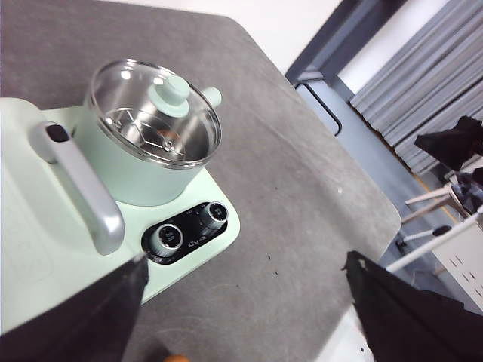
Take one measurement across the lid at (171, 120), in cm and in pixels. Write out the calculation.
Actual size ~ 15.5 cm
Edge pixels: (89, 88), (219, 140)
Apparent size = sqrt((219 - 89)**2 + (140 - 88)**2) = 140 px
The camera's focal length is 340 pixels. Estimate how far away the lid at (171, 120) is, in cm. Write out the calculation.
Depth = focal length * actual size / apparent size = 340 * 15.5 / 140 = 37.6 cm
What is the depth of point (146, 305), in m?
0.408
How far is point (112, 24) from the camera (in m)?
0.690
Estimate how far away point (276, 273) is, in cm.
55.4
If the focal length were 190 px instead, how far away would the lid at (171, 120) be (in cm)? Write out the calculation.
Depth = focal length * actual size / apparent size = 190 * 15.5 / 140 = 21.0 cm
